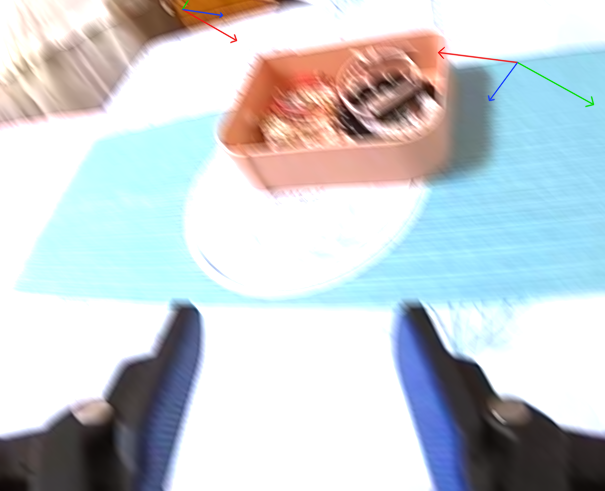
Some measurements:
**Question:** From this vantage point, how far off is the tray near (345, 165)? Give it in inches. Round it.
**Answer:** About 13 in

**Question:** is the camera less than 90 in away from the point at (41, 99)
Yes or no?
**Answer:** Yes

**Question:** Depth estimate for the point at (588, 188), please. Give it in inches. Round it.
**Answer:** About 11 in

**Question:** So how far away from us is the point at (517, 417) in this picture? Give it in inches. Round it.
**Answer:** About 3 in

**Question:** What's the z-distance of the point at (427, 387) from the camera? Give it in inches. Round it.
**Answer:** About 4 in

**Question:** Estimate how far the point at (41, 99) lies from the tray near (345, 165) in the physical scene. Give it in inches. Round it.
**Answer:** About 68 in

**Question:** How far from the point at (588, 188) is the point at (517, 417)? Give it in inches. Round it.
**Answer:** About 10 in

